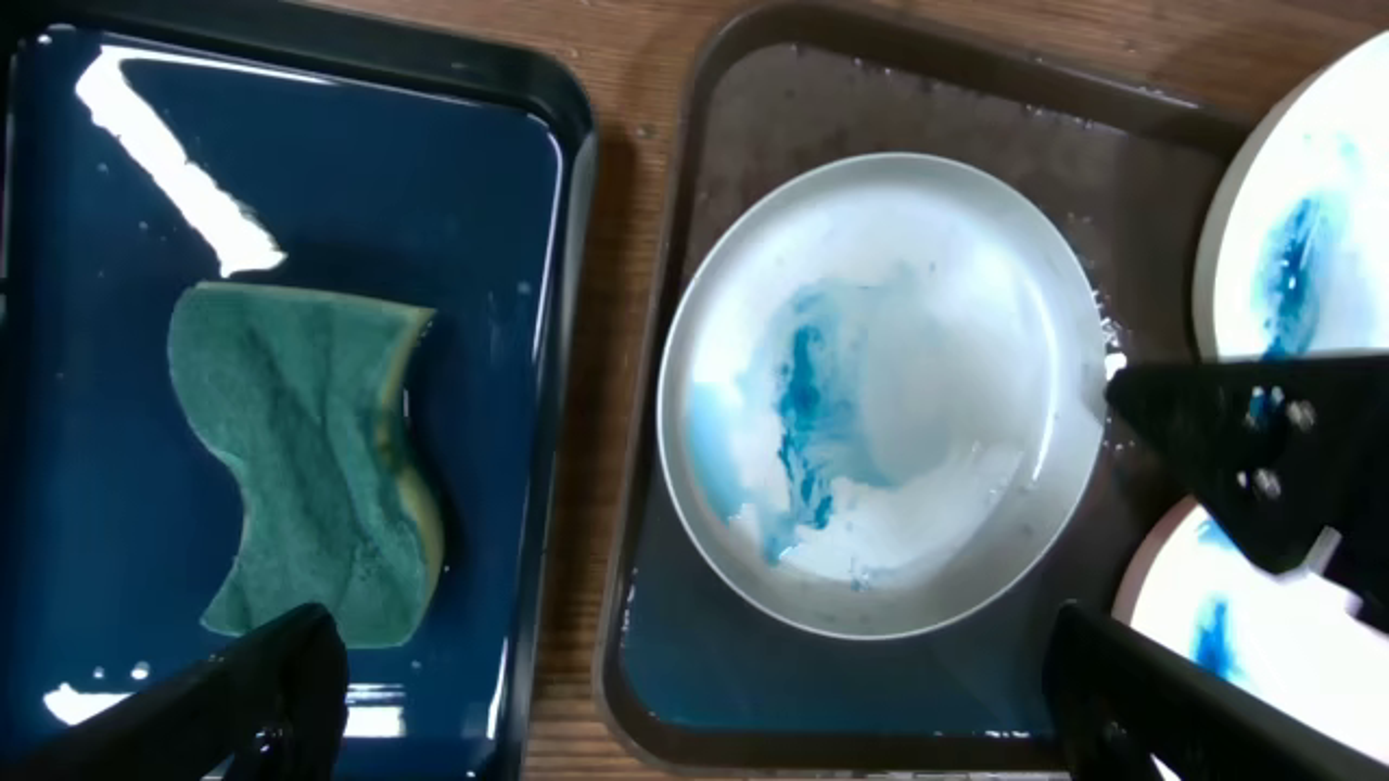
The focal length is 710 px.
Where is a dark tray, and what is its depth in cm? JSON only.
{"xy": [827, 83], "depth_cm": 26.6}
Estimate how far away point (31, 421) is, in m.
0.22
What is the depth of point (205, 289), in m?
0.20
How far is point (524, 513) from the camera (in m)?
0.26
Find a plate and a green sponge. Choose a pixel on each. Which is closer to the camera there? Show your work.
Plate: at (880, 408), depth ~ 28.2 cm
Green sponge: at (287, 356), depth ~ 21.0 cm
Depths: 21.0 < 28.2
Answer: green sponge
